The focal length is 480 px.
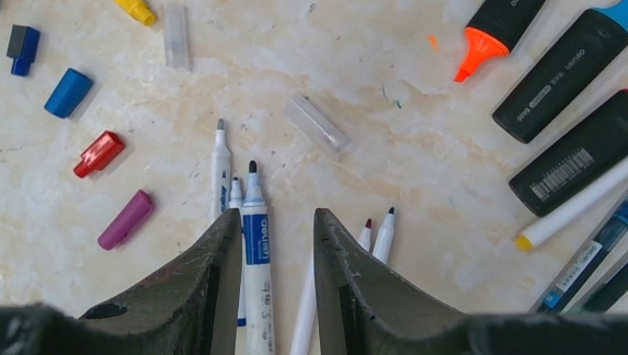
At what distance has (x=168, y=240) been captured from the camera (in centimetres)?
28.8

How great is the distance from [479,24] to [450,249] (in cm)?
12.2

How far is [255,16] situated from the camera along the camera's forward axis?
0.289 meters

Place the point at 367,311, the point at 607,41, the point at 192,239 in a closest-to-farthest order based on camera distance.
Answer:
1. the point at 367,311
2. the point at 607,41
3. the point at 192,239

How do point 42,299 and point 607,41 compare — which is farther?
point 42,299

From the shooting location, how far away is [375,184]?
0.272m

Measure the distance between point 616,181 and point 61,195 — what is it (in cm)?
32.2

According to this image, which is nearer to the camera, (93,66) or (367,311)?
(367,311)

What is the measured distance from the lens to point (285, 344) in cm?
27.3

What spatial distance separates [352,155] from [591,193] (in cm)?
12.4

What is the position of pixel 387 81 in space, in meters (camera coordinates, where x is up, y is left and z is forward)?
(0.056, -0.042, 0.274)

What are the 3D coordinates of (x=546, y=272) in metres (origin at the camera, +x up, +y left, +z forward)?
(-0.050, -0.122, 0.256)

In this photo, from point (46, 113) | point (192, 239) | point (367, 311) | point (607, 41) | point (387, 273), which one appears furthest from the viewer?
point (46, 113)

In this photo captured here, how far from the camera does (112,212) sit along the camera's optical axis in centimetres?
29.5

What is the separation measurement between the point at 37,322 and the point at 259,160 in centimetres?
25.1

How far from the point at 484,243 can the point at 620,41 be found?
0.124m

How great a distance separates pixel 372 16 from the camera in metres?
0.278

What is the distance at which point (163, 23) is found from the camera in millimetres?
295

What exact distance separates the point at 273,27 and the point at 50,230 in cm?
19.4

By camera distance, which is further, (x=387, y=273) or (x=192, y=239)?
(x=192, y=239)

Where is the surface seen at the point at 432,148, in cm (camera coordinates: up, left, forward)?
(1.6, -6.6, 26.9)

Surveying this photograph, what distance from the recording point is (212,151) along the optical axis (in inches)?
11.32

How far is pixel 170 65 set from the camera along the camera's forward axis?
0.291 metres
